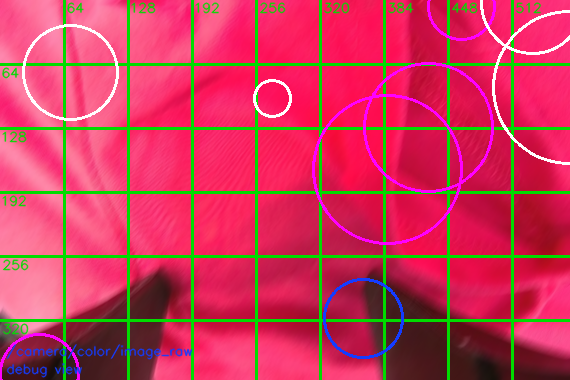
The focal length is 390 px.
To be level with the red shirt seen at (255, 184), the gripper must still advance 0.8 centimeters.
